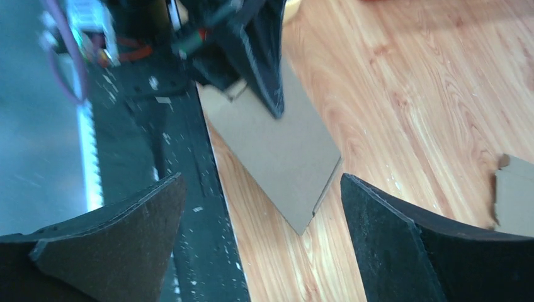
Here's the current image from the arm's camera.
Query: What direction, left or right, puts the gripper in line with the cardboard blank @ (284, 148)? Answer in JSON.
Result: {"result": "right"}
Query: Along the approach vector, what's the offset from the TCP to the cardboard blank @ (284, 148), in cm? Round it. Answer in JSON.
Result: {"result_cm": 7}
